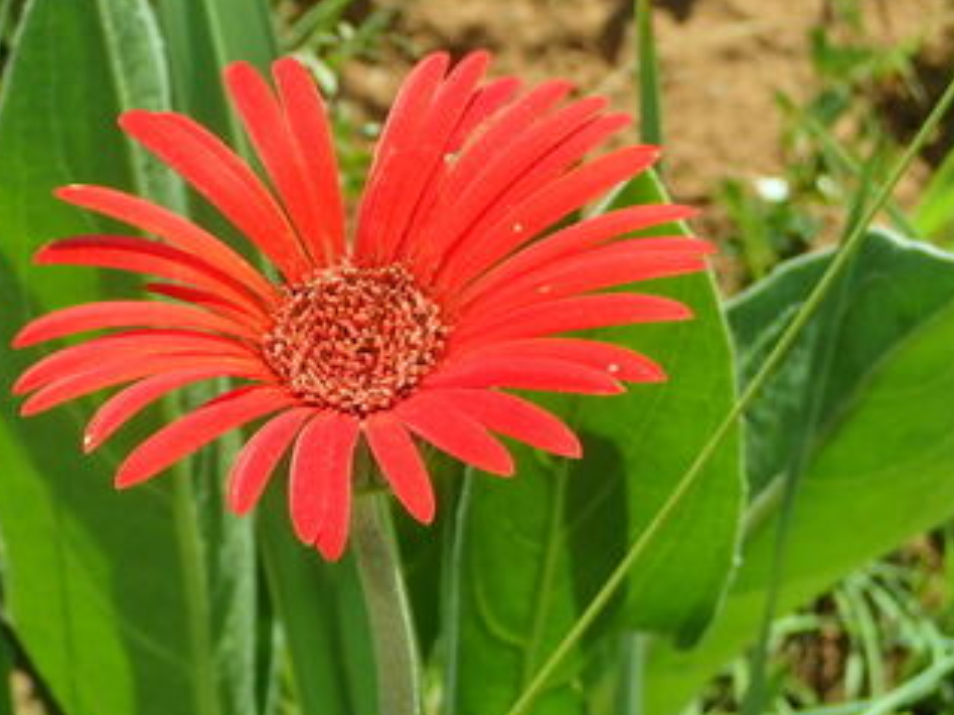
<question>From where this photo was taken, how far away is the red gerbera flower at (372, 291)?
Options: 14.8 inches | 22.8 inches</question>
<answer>14.8 inches</answer>
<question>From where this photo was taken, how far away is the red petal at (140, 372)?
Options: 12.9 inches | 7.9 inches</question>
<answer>12.9 inches</answer>
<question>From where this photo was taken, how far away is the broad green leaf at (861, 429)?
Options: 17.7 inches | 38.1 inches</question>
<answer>17.7 inches</answer>
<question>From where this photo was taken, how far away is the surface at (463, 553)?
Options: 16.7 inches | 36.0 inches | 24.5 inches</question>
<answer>16.7 inches</answer>
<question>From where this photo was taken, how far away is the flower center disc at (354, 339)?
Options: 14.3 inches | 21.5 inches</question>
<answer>14.3 inches</answer>
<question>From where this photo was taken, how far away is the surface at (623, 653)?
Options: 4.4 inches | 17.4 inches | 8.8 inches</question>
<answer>17.4 inches</answer>
